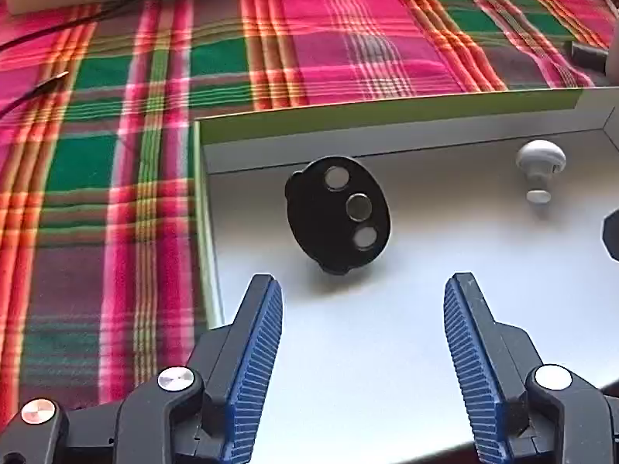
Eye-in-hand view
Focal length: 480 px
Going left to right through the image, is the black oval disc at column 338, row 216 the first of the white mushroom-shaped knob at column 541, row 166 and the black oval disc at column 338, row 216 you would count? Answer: yes
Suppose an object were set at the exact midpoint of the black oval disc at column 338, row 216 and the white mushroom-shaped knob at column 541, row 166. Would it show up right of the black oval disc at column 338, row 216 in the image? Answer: yes
